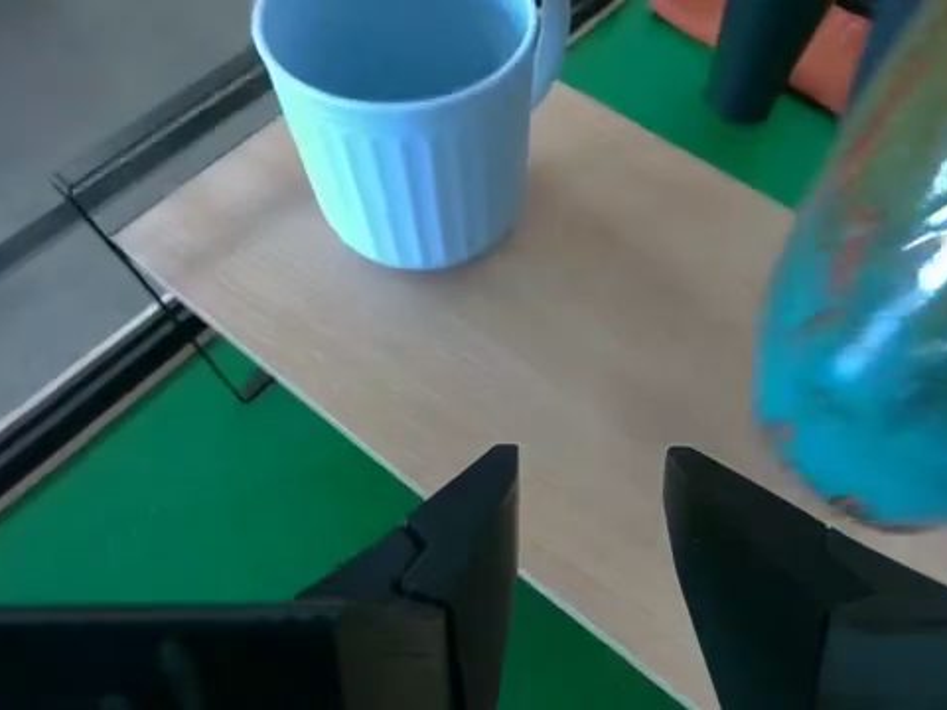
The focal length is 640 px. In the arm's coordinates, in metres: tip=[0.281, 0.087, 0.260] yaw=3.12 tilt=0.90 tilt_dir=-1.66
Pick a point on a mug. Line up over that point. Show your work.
Mug: pixel (409, 77)
Where the gripper would land: (537, 605)
Offset right in the picture ≈ -0.055 m
Offset up in the picture ≈ 0.177 m
Picture right, in the arm's axes = (cos(yaw), sin(yaw)) = (cos(3.12), sin(3.12)) = (-1.000, 0.022)
Picture up, in the arm's axes = (-sin(yaw), cos(yaw)) = (-0.022, -1.000)
Move = offset right · picture right + offset up · picture up = -0.055 · (-1.000, 0.022) + 0.177 · (-0.022, -1.000) = (0.051, -0.178) m
New position = tip + move = (0.281, 0.087) + (0.051, -0.178) = (0.332, -0.091) m
Distance to move = √(0.051² + (-0.178)²) = 0.185 m
Already lined up (within 0.02 m)? 0.185 ≥ 0.02, so no
